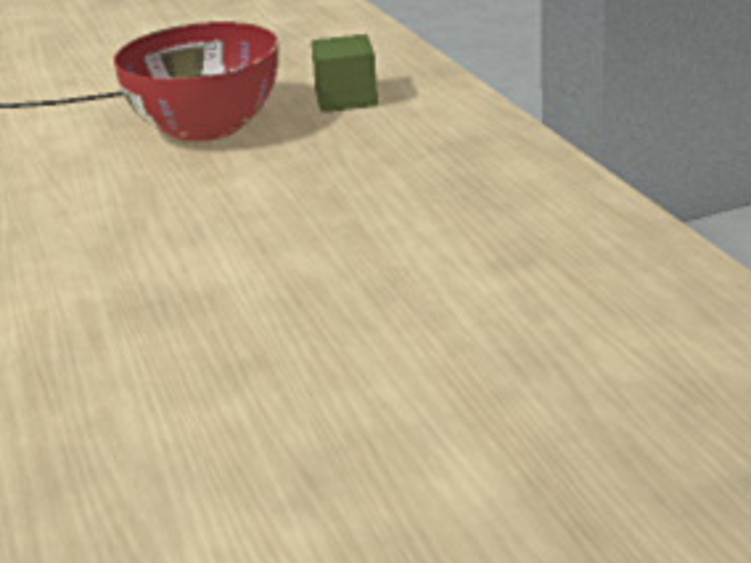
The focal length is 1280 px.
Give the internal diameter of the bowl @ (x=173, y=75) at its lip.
106 millimeters.

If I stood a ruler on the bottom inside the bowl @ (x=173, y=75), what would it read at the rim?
53 millimeters.

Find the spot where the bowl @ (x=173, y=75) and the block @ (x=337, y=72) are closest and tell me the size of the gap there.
24 millimeters.

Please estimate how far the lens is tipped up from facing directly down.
60°.

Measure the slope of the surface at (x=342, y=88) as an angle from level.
90°.

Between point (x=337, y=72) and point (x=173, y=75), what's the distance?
119 millimeters.

